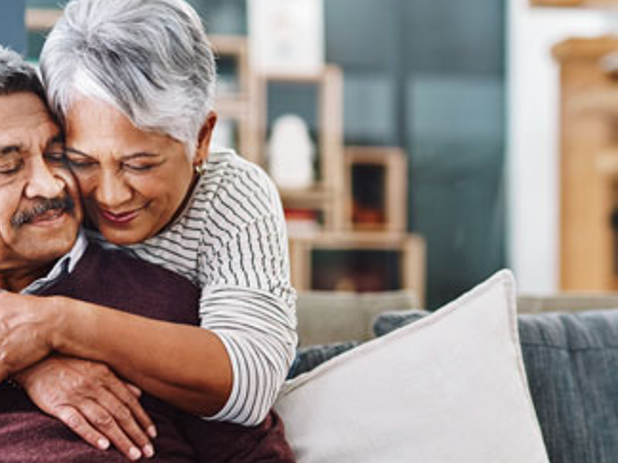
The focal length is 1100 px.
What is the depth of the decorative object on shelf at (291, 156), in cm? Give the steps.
Edge pixels: (290, 113), (290, 190)
Real span: about 39.5 cm
Span in pixels = 190 - 113 = 77 px
Depth = focal length * real span / span in pixels = 1100 * 39.5 / 77 = 564.3 cm
